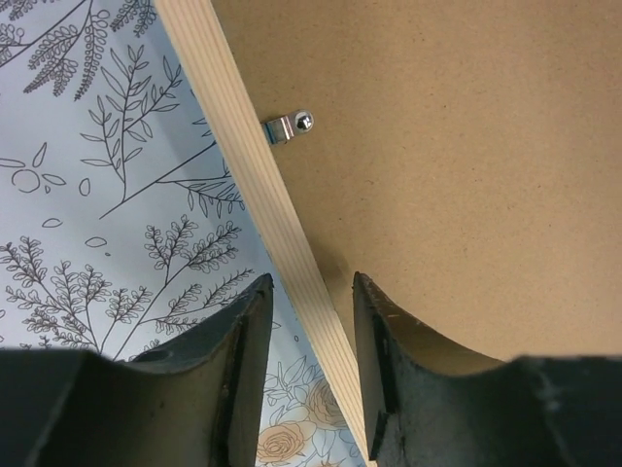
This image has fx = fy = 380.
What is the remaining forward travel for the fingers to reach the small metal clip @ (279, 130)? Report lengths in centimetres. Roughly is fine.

~3 centimetres

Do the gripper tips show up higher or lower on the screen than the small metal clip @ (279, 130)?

lower

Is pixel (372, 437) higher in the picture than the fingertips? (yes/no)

no

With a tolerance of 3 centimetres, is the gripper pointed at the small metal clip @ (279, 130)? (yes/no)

no

